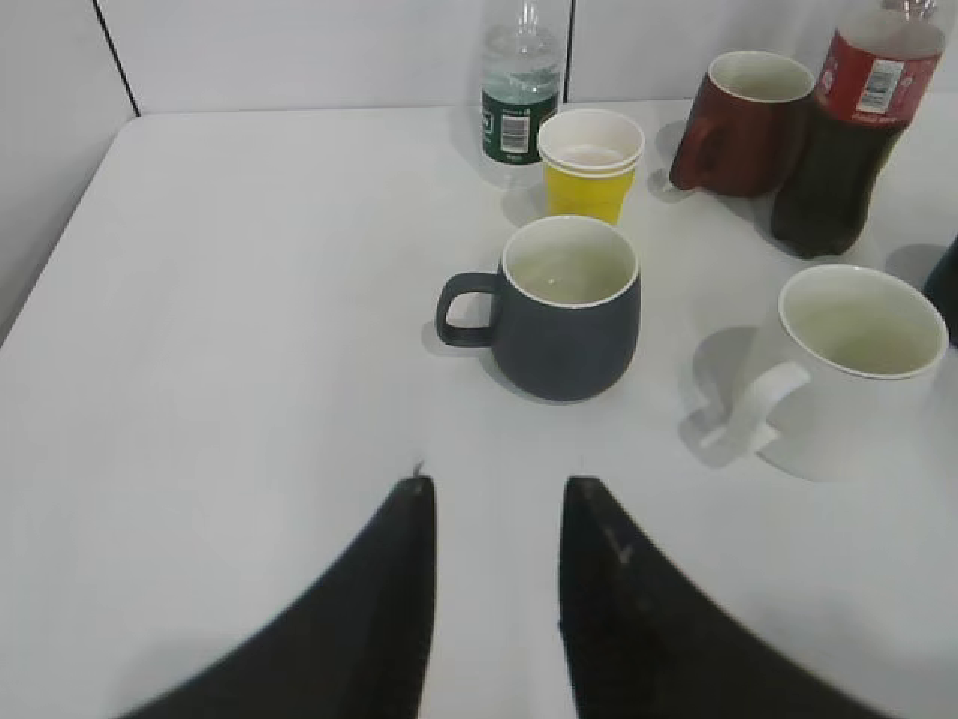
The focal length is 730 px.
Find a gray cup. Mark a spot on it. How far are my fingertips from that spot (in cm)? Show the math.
Where the fingertips would meet: at (495, 552), depth ≈ 12.0 cm
Gray cup: at (569, 307), depth ≈ 38.5 cm
Ahead = object depth − fingertip depth = 38.5 − 12.0 = 26.5 cm
Right of the fingertips ≈ 4.5 cm
Down from the fingertips ≈ -5.0 cm
Distance = √(ahead² + right² + down²) = √(26.5² + 4.5² + (-5.0)²) = 27.3 cm
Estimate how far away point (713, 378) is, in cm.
45.0
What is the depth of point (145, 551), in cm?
37.4
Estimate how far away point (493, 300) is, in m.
0.430
